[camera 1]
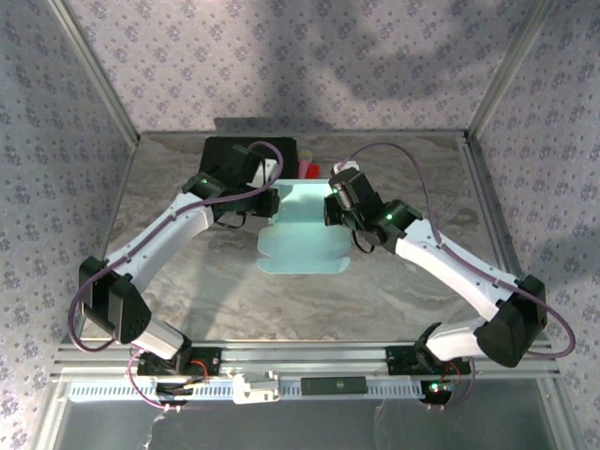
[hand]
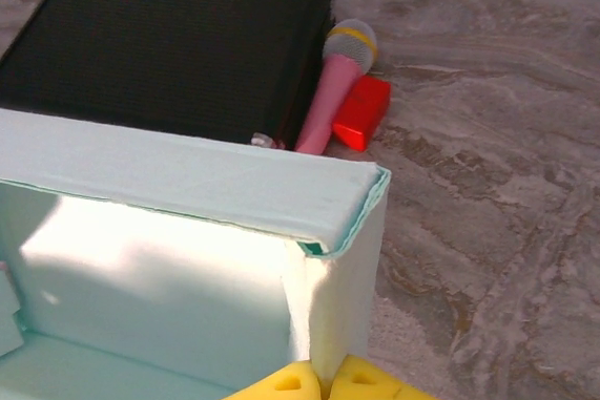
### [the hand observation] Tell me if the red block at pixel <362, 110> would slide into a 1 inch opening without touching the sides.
no

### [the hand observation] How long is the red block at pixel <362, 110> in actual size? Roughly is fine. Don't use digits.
three inches

